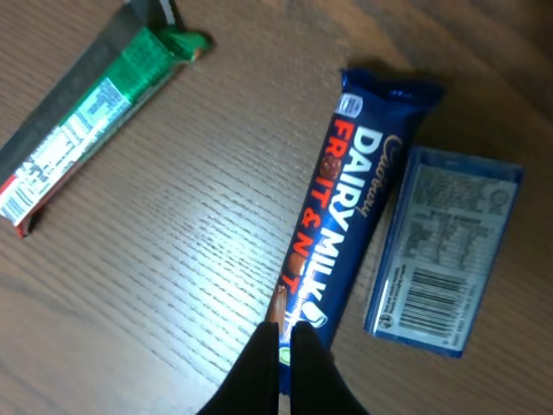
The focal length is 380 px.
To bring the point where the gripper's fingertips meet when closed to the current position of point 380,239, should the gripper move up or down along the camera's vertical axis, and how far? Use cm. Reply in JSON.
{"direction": "up", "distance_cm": 2.0}

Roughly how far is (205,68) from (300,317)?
115 millimetres

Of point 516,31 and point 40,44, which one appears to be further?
point 40,44

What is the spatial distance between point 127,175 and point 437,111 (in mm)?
143

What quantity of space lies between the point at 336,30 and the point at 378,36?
0.017 m

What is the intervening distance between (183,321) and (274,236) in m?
0.067

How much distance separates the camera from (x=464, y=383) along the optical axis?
16.8 centimetres

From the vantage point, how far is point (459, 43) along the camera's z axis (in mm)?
142

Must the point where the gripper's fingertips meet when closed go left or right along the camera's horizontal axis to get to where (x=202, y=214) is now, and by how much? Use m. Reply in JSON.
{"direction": "left", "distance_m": 0.035}

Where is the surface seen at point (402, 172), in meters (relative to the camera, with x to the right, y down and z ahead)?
(0.050, -0.014, 0.149)

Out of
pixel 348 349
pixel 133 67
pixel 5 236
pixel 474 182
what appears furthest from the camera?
pixel 5 236

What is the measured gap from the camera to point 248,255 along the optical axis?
0.177 meters

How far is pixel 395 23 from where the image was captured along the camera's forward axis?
5.73 inches

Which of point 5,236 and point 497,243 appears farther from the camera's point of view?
point 5,236

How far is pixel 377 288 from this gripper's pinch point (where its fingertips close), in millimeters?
65

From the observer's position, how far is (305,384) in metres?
0.062

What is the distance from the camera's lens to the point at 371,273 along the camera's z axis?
0.167m

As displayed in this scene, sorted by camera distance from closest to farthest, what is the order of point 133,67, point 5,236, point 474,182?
point 474,182, point 133,67, point 5,236

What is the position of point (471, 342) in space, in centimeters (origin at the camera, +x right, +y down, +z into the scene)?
(8.7, 6.0, 16.4)

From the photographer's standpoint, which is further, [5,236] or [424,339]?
[5,236]

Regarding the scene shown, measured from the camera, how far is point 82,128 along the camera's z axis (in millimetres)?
161

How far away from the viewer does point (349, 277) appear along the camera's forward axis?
0.507 feet

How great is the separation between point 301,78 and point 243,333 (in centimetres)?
12.3

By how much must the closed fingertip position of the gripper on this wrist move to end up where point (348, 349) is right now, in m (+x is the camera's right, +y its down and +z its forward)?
(0.034, 0.034, 0.081)

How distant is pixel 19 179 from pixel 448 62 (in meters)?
0.194

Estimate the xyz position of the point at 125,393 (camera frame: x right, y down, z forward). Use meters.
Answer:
(-0.085, 0.105, 0.209)

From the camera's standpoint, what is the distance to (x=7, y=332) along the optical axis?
8.59 inches
